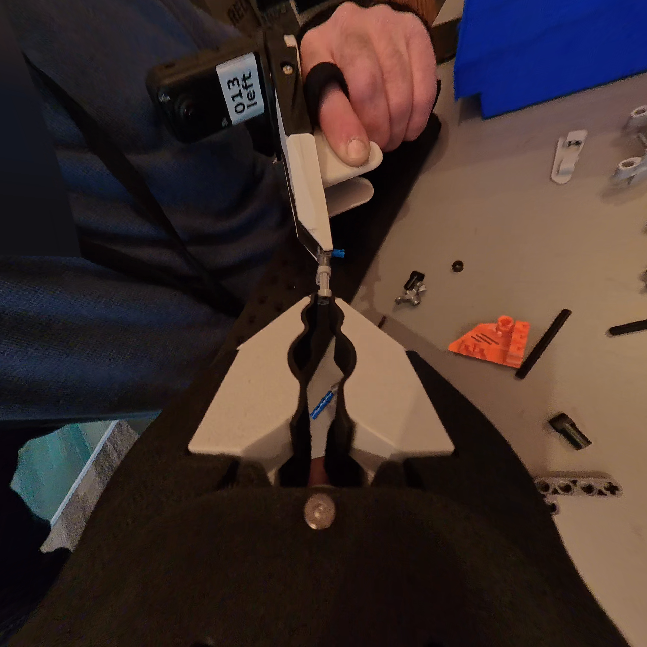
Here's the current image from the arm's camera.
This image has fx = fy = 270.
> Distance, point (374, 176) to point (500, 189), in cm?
~10.1 cm
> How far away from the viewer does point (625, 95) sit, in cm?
18.5 cm from the camera.
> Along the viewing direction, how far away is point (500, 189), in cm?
20.3 cm, roughly.
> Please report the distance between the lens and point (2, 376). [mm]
Depth: 170 mm.
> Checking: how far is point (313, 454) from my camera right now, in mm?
I'd estimate 195 mm.
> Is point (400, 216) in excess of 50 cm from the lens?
no
